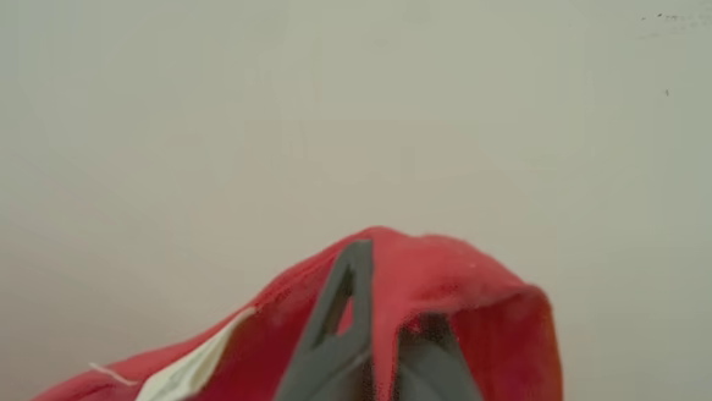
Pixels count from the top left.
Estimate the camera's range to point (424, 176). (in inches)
Looks like 10.1 inches.

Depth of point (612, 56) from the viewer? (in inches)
10.2 inches.

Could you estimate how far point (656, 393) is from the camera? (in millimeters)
Roughly 238 millimeters.

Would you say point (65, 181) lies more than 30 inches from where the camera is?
no

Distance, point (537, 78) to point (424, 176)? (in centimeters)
I get 6.7 centimeters.

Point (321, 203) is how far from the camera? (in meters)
Close to 0.299 meters.

